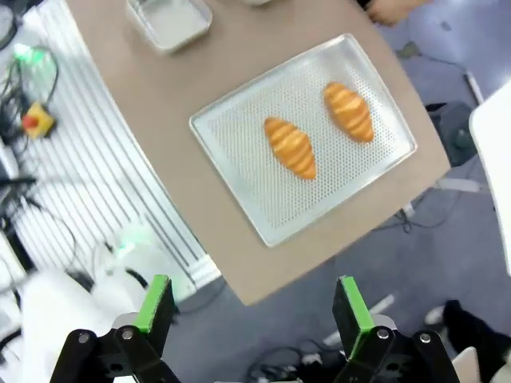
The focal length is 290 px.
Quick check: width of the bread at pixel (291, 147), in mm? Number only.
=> 69
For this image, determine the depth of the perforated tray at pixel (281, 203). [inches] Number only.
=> 22.7
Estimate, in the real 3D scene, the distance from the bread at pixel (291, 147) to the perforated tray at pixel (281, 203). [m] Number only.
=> 0.119
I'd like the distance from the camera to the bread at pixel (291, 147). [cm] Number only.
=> 52.2
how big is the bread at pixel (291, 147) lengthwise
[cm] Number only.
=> 12.4
